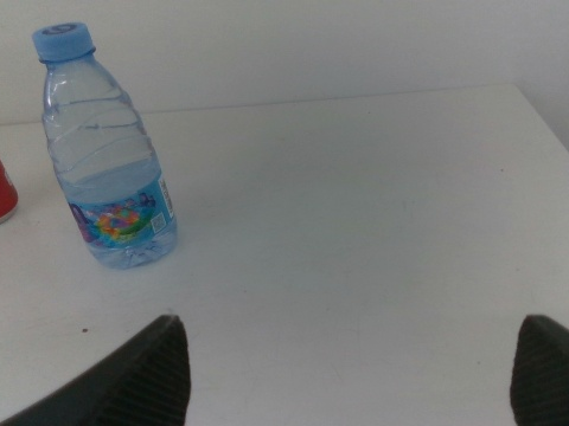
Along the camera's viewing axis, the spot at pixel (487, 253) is 36.3 cm out.
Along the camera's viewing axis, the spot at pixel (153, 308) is 35.4 cm out.
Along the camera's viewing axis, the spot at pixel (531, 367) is 10.6 cm out.
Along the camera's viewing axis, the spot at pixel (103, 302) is 36.5 cm out.
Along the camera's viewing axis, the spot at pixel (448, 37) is 57.4 cm out.
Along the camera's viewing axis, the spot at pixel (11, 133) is 62.7 cm out.
